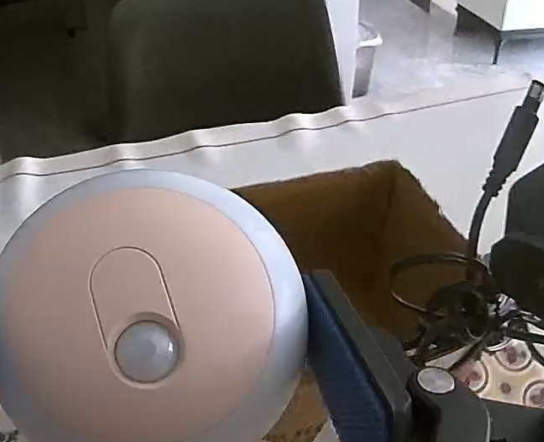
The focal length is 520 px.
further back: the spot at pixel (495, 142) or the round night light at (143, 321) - The spot at pixel (495, 142)
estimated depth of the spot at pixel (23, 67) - 2314 millimeters
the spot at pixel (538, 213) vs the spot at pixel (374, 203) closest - The spot at pixel (538, 213)
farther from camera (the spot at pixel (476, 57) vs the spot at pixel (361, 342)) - The spot at pixel (476, 57)
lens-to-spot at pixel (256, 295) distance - 103 millimeters
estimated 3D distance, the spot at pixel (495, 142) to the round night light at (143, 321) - 676 millimeters
